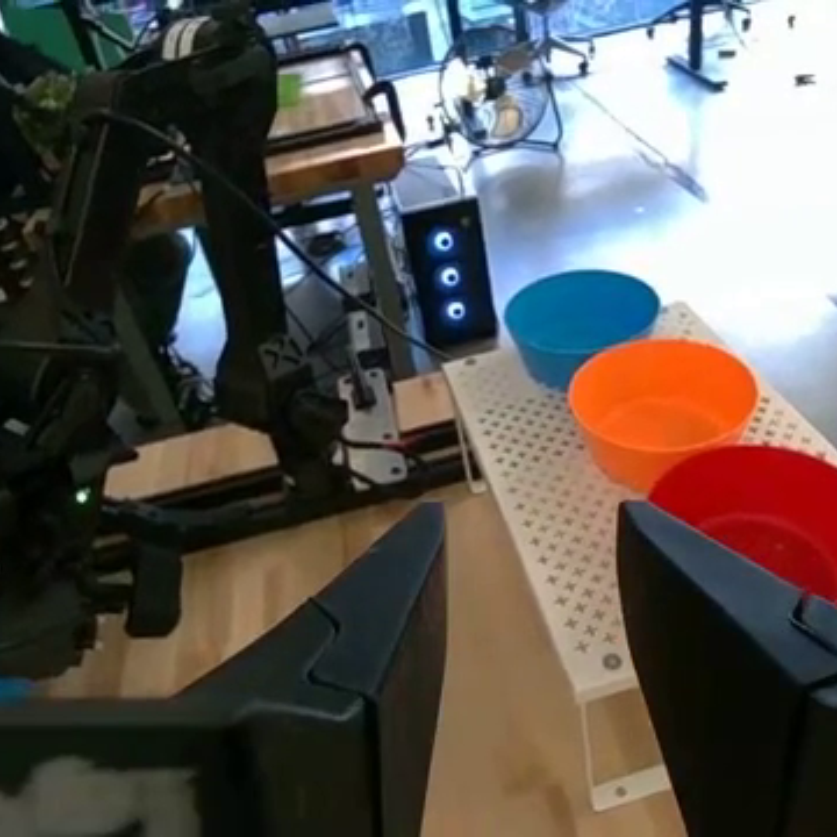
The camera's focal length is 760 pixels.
In terms of horizontal position, is the white perforated rack at (556, 496) to the right of the gripper?
yep
Is the red bowl at (773, 501) farther right than the robot hand?
yep
To sit in the horizontal centre of the image, should the orange bowl at (663, 394) move right or left?
left
If the gripper moves 50 cm forward, will its fingertips undershoot the orange bowl at (663, 394)?
nope
